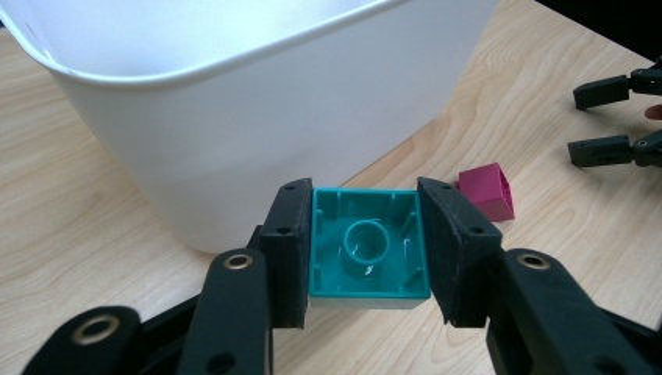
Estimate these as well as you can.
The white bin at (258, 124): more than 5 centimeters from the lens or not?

yes

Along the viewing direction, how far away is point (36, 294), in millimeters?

It's 197 millimeters away.

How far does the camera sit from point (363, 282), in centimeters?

The camera is 9.5 centimeters from point (363, 282).

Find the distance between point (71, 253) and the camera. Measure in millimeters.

212 millimeters from the camera.

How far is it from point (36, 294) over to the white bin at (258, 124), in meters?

~0.180 meters

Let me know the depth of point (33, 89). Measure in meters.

It's 0.284 meters away.

